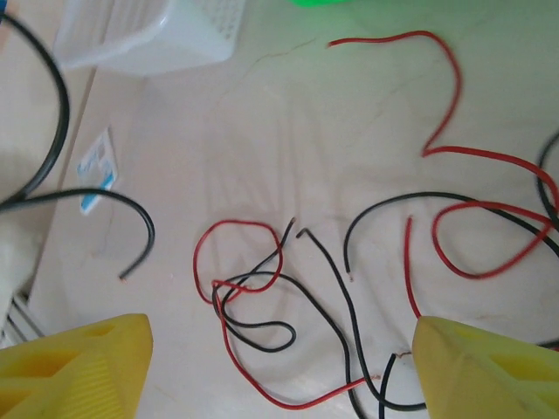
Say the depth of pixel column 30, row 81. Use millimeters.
595 millimeters

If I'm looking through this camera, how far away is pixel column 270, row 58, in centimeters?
34.4 centimeters

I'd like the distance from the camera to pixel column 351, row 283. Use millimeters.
247 millimeters

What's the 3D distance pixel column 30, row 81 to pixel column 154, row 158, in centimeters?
35.7 centimeters

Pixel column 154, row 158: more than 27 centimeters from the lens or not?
yep

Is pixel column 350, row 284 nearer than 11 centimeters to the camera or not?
nope

